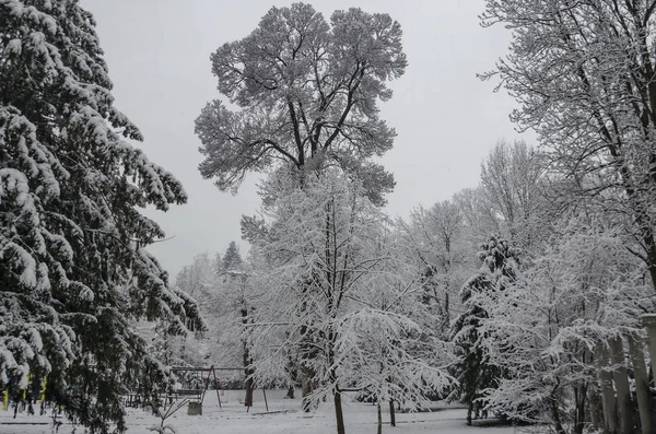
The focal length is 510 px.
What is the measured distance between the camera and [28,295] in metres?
6.82

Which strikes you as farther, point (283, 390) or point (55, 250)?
point (283, 390)

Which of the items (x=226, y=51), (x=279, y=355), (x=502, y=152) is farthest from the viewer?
(x=502, y=152)

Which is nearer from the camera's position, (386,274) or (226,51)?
(386,274)

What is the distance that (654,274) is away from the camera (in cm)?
882

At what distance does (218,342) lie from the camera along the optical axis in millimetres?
30984

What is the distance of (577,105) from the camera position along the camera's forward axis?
31.0 feet

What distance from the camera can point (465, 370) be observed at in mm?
17328

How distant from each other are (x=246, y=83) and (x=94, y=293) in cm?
1081

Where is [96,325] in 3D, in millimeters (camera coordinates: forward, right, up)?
(8055, -3639, -1703)

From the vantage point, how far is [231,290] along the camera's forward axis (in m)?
25.8

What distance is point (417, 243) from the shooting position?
93.2ft

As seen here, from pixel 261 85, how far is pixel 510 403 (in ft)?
40.4

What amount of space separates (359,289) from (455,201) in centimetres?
2630

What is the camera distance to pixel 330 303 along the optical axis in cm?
1077

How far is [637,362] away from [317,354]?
7.96 metres

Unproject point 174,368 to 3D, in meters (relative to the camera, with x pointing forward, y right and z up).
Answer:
(23.30, -6.99, -6.92)

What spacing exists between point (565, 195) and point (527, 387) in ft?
13.1

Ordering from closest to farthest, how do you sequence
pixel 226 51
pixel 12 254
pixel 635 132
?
pixel 12 254 < pixel 635 132 < pixel 226 51

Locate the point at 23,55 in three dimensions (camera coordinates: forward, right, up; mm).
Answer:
(6625, -3941, 2094)

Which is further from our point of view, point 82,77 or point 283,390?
point 283,390

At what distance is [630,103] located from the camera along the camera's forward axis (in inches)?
366

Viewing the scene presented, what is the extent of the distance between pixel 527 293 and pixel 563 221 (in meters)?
1.82
